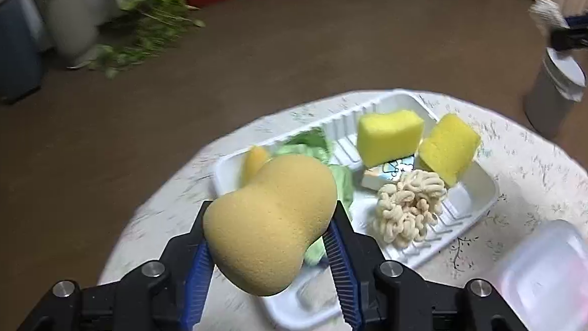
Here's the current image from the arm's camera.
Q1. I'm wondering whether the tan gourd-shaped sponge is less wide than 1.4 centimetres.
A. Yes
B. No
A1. B.

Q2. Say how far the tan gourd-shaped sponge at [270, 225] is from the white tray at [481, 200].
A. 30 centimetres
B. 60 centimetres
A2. A.

